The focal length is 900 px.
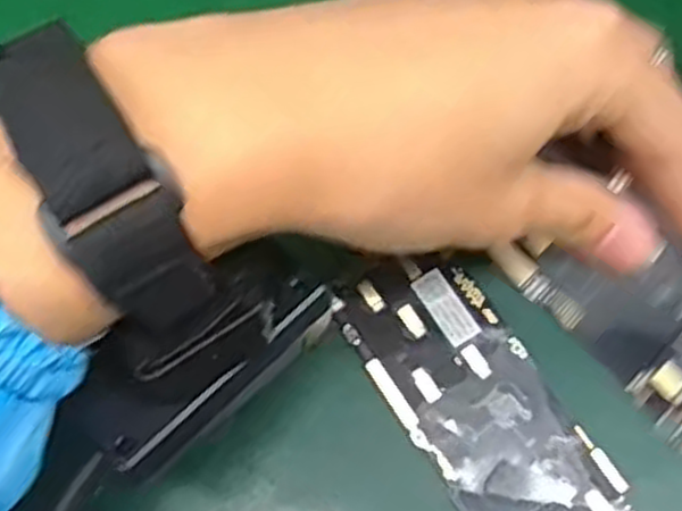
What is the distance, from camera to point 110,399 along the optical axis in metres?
0.219

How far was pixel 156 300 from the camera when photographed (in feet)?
0.700

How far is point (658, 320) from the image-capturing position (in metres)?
0.272

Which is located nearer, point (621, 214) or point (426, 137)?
point (426, 137)

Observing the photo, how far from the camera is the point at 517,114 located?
0.706ft

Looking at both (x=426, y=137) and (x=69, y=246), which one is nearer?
(x=69, y=246)

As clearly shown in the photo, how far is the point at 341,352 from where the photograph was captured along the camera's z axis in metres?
0.284

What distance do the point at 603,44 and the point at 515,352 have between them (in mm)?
102

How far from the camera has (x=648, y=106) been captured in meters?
0.235

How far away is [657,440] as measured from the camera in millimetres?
270

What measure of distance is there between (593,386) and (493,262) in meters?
0.050

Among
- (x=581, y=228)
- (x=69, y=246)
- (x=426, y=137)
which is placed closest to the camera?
(x=69, y=246)

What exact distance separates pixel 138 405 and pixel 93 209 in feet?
0.192

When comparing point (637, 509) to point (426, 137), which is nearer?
point (426, 137)

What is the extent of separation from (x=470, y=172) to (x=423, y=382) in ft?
0.278

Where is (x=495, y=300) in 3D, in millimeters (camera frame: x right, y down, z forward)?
(49, 14, 286)

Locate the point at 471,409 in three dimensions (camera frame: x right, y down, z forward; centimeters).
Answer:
(4.0, 4.7, 27.5)

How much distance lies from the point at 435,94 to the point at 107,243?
79 millimetres

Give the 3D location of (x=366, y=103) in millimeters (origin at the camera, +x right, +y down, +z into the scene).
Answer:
(6, -33, 198)

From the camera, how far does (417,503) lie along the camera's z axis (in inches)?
10.49

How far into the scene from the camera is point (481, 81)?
207mm

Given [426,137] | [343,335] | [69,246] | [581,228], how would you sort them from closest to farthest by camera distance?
[69,246] → [426,137] → [581,228] → [343,335]

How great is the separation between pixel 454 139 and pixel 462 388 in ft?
0.316
